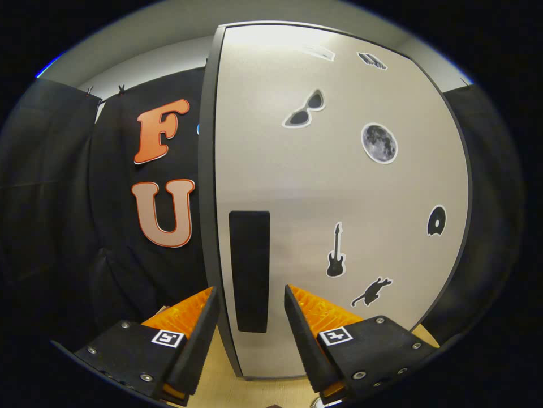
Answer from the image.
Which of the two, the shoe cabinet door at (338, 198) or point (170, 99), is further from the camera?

Point (170, 99)

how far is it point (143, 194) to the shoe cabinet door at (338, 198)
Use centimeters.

Roughly 60.5cm

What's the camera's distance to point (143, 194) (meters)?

Roughly 0.522m

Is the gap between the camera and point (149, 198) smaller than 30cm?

No

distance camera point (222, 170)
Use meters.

Roughly 0.178m

